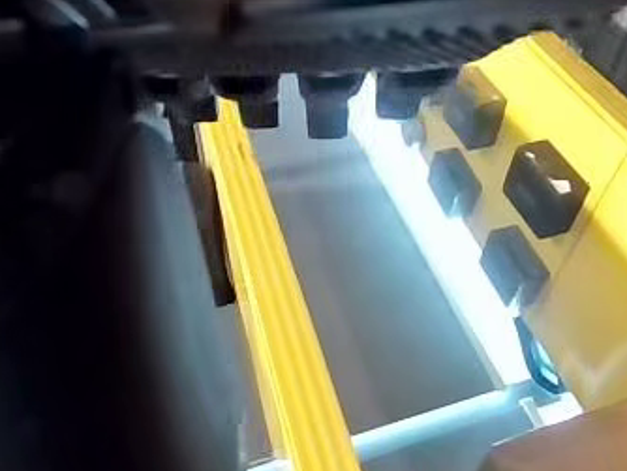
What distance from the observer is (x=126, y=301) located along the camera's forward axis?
0.06 m

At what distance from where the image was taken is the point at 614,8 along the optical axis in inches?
2.54

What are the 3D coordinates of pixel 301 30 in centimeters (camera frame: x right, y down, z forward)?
(-0.1, -2.3, 6.1)

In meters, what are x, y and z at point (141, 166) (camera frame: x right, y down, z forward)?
(-0.020, -0.008, 0.063)

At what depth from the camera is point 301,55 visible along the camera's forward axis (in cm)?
6.9

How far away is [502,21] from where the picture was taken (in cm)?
6.4

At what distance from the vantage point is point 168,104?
0.11m

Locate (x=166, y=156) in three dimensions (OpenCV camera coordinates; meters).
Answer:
(-0.019, -0.010, 0.072)

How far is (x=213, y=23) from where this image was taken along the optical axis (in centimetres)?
5.8

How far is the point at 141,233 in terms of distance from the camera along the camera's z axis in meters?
0.06

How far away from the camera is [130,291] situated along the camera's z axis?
6.1 centimetres

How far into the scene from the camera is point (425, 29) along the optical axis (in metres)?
0.06
